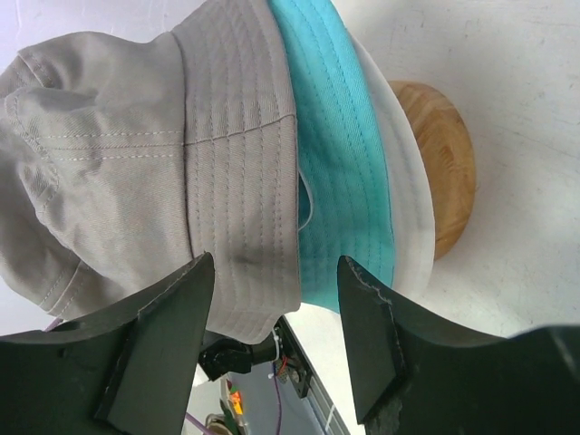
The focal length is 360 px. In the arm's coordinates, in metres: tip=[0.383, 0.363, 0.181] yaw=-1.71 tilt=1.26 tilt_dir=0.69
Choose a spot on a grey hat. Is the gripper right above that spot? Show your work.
Grey hat: at (148, 154)
Where the gripper would land: (291, 260)
Offset right in the image ≈ -0.022 m
Offset up in the image ≈ 0.044 m
Image right, in the arm's axes = (cos(yaw), sin(yaw)) = (cos(-1.71), sin(-1.71)) = (-0.139, -0.990)
Image up, in the arm's axes = (-sin(yaw), cos(yaw)) = (0.990, -0.139)
Move = offset right × image right + offset up × image up = -0.022 × (-0.139, -0.990) + 0.044 × (0.990, -0.139) = (0.047, 0.016) m
Target = tip + move = (0.383, 0.363) + (0.047, 0.016) = (0.430, 0.379) m
Length of the move = √(0.047² + 0.016²) = 0.050 m
Lined up (within 0.02 m)? 0.050 ≥ 0.02, so no
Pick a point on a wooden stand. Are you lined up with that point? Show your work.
Wooden stand: at (439, 130)
Where the gripper would land: (291, 260)
Offset right in the image ≈ -0.046 m (measured parallel to the ground, though from here the point appears right of the landing spot)
Offset up in the image ≈ 0.061 m
Image right, in the arm's axes = (cos(yaw), sin(yaw)) = (cos(-1.71), sin(-1.71)) = (-0.139, -0.990)
Image up, in the arm's axes = (-sin(yaw), cos(yaw)) = (0.990, -0.139)
Move = offset right × image right + offset up × image up = -0.046 × (-0.139, -0.990) + 0.061 × (0.990, -0.139) = (0.067, 0.037) m
Target = tip + move = (0.383, 0.363) + (0.067, 0.037) = (0.450, 0.400) m
Length of the move = √(0.067² + 0.037²) = 0.077 m
Lined up (within 0.02 m)? 0.077 ≥ 0.02, so no
